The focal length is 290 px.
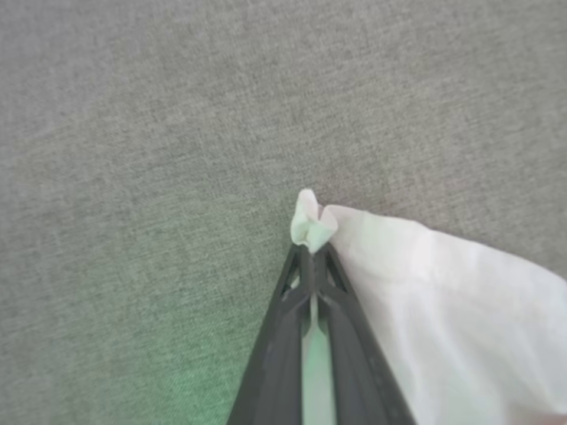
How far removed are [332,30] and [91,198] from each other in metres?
0.11

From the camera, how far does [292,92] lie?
0.372ft

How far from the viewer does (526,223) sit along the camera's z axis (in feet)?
0.34

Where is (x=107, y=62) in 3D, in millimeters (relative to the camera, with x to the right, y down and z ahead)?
(-70, -60, 118)

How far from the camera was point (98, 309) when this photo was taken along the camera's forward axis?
117mm

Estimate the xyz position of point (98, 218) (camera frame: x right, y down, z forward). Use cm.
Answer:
(-7.0, 0.2, 11.7)

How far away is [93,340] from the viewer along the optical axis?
0.12 meters

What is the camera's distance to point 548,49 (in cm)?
9.9

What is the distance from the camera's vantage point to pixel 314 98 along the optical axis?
0.11 metres

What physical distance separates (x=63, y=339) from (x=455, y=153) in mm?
167

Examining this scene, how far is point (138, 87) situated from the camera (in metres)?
0.12

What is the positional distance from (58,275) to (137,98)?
0.07 metres

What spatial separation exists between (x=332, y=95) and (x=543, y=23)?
3.54 inches

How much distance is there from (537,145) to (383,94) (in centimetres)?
6.4

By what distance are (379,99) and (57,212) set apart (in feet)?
0.43

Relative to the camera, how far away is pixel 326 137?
112 mm

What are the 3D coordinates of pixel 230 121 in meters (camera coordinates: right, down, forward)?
(-0.020, -0.036, 0.115)

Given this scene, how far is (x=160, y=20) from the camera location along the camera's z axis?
11.6 cm
